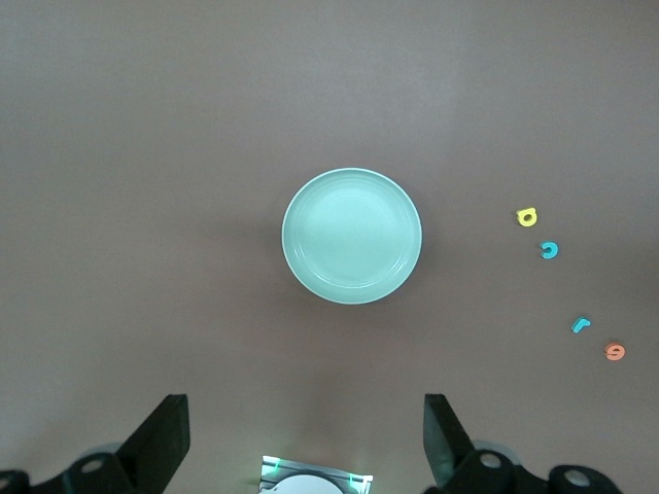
- teleop here, will the green plate at (351, 228) fit between the pads at 3.5 inches open?
1: No
2: Yes
- 1
- How far does the camera sit from the green plate at (351, 228)?
1: 23 inches
2: 33 inches
- 1
